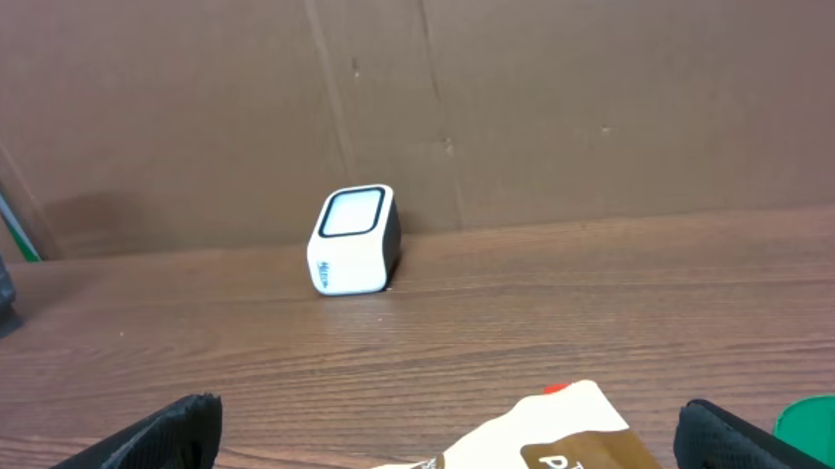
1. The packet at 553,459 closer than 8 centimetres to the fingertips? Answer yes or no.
No
